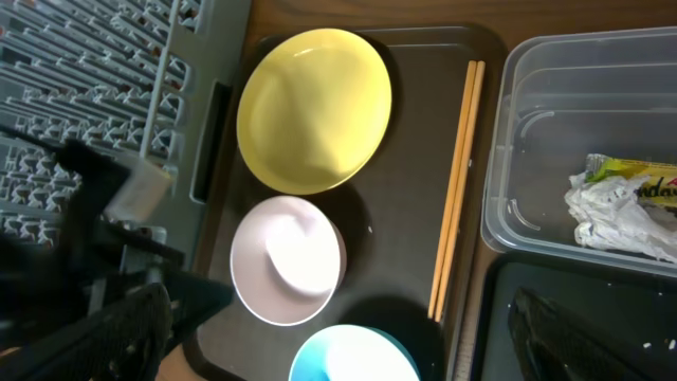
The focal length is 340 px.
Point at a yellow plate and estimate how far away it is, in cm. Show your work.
Position in the image: (313, 111)
Opposite edges: (252, 172), (375, 49)
Size in the image = sqrt((375 - 252)**2 + (172 - 49)**2) = 174 px
True size ~ 18.6 cm
Depth = focal length * true size / size in the image = 340 * 18.6 / 174 = 36.3 cm
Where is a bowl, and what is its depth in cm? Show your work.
Position in the image: (288, 250)
Opposite edges: (243, 219), (326, 302)
Size in the image = sqrt((326 - 243)**2 + (302 - 219)**2) = 117 px
True size ~ 11.6 cm
Depth = focal length * true size / size in the image = 340 * 11.6 / 117 = 33.7 cm
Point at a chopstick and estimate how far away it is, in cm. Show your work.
Position in the image: (476, 67)
Opposite edges: (434, 319), (477, 62)
Size in the image = sqrt((477 - 434)**2 + (319 - 62)**2) = 261 px
True size ~ 23.9 cm
Depth = focal length * true size / size in the image = 340 * 23.9 / 261 = 31.1 cm
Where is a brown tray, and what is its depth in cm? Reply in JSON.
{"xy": [384, 207], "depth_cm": 33.8}
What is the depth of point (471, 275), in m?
0.295
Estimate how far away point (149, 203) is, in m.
0.235
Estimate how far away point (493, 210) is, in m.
0.295
